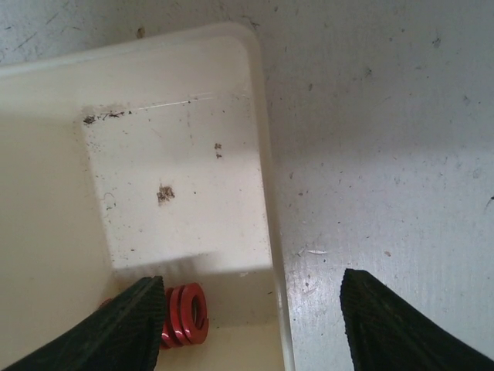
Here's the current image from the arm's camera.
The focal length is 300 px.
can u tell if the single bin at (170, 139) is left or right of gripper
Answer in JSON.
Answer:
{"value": "left"}
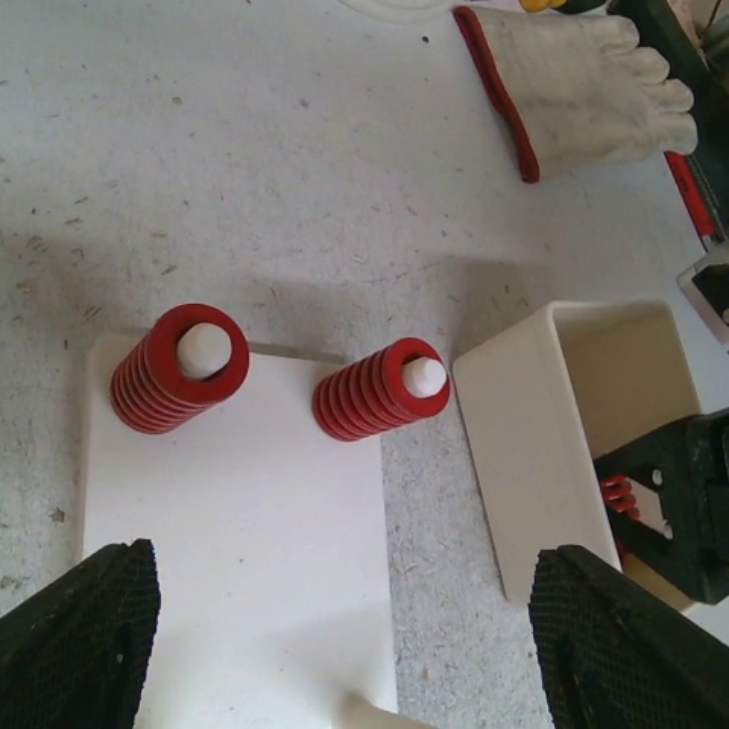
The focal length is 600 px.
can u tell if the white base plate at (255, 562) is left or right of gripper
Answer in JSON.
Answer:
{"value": "left"}
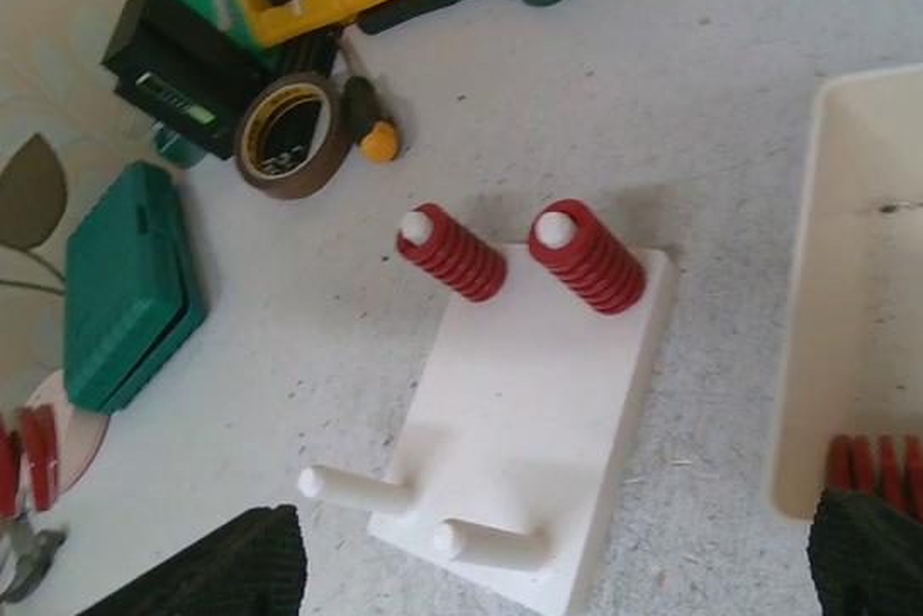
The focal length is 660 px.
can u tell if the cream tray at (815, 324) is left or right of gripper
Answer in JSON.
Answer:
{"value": "right"}
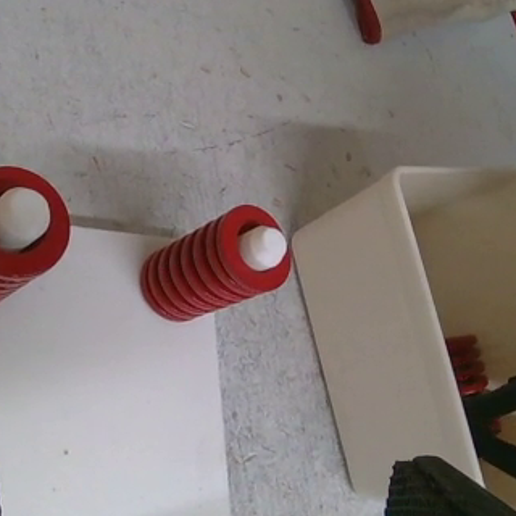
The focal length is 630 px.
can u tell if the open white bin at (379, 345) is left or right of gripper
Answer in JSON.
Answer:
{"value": "right"}
